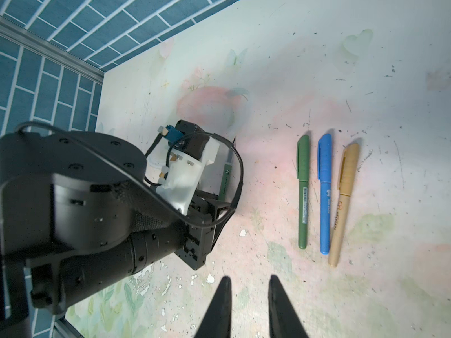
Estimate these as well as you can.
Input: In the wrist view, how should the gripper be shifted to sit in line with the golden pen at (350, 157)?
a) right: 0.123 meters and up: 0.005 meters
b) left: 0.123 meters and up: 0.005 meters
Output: a
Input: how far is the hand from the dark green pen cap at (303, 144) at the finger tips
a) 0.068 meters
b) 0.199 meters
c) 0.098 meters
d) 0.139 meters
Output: b
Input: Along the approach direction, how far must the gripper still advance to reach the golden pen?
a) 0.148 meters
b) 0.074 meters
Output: a
